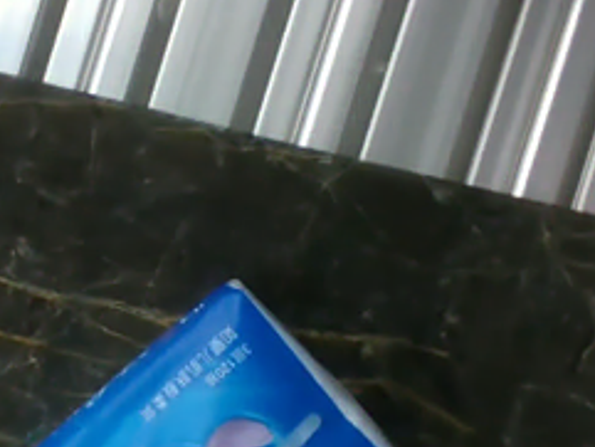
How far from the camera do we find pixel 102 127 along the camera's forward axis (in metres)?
0.400

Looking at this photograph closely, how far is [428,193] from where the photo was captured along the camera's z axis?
0.413 m

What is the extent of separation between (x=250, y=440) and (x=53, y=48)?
159mm

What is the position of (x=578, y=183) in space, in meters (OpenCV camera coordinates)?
(0.100, -0.014, 0.421)

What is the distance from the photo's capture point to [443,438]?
0.413 m

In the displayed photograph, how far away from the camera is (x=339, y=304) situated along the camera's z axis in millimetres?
409

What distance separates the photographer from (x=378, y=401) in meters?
0.410

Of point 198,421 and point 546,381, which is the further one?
point 546,381

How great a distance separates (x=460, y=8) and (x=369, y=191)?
74 millimetres

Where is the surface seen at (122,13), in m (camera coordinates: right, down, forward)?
(-0.064, -0.077, 0.403)

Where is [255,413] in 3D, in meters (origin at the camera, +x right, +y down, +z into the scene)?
(-0.013, 0.060, 0.356)

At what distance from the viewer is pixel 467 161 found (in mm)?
417

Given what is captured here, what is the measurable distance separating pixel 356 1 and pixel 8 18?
0.127 m

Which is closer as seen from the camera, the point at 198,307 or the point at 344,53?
the point at 198,307

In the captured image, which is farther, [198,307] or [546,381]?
[546,381]

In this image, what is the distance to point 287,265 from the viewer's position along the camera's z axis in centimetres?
40.7

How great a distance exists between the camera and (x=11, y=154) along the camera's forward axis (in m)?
0.396

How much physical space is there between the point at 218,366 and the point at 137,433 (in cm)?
3.4

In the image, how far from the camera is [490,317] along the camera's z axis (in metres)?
0.415

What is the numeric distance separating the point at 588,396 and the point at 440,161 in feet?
0.325

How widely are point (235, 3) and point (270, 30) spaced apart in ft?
0.053
